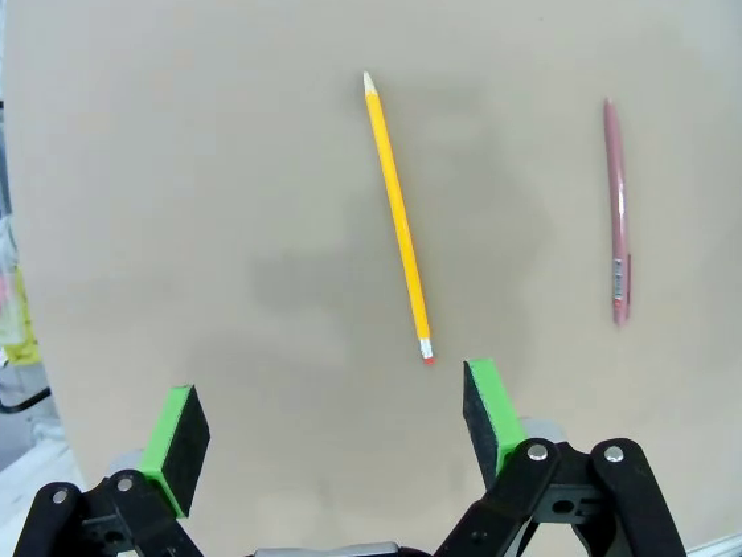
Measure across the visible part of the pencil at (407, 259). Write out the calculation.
Real span ≈ 18.3 cm
Endpoints: (367, 71), (430, 362)
Span in pixels = √((430 - 367)² + (362 - 71)²) = 298 px
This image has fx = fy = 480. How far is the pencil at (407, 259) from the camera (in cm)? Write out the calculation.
Depth = focal length · real span / span in pixels = 480 · 18.3 / 298 = 29.5 cm
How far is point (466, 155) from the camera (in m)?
0.275
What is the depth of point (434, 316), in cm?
29.5
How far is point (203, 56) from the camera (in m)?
0.295
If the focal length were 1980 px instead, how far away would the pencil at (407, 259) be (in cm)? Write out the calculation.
Depth = focal length · real span / span in pixels = 1980 · 18.3 / 298 = 121.6 cm
